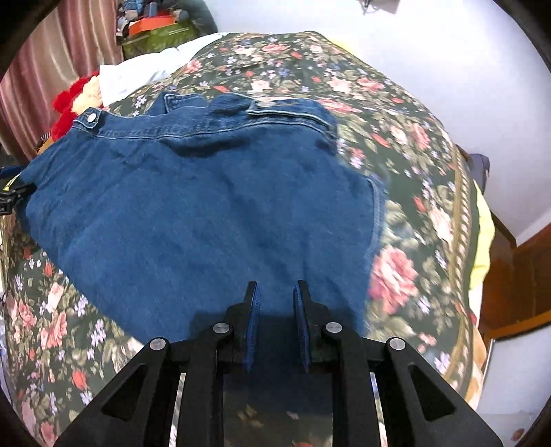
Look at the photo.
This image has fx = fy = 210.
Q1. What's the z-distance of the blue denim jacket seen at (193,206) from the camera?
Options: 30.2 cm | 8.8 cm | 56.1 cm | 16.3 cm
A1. 16.3 cm

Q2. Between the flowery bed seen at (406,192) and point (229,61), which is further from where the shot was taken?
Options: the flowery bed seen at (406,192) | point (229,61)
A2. point (229,61)

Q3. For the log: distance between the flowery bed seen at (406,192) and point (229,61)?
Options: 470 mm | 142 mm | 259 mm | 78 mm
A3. 470 mm

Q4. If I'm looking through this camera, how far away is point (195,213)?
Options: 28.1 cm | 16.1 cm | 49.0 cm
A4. 16.1 cm

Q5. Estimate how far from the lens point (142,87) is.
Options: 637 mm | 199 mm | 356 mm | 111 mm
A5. 356 mm

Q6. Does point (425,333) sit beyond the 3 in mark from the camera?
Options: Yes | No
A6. Yes

